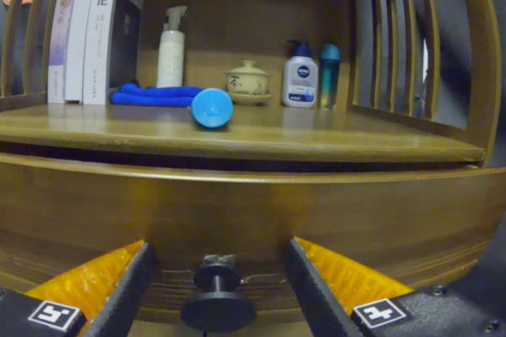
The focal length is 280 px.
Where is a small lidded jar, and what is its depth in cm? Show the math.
Pixel: (247, 80)
Edges: (226, 82), (268, 82)
Apparent size = 268 - 226 = 42 px
Actual size ≈ 6.9 cm
Distance = focal length * actual size / apparent size = 280 * 6.9 / 42 = 46.0 cm
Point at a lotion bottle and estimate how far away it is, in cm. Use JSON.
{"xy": [300, 78], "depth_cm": 47.8}
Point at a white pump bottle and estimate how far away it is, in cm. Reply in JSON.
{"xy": [170, 53], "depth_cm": 44.8}
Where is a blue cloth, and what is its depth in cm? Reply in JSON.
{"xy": [154, 95], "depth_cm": 37.1}
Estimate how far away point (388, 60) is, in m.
0.37
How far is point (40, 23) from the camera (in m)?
0.30
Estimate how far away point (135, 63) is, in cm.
48.5
